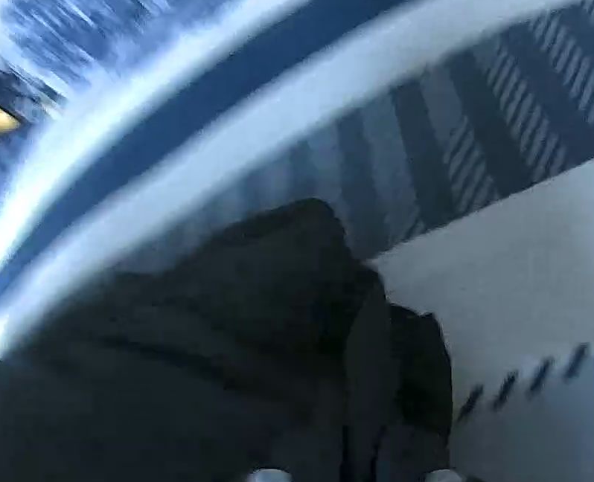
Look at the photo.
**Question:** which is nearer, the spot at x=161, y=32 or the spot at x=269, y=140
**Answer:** The spot at x=269, y=140.

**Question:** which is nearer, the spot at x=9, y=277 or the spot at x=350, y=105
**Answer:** The spot at x=350, y=105.

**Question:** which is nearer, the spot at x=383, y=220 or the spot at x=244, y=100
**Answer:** The spot at x=383, y=220.

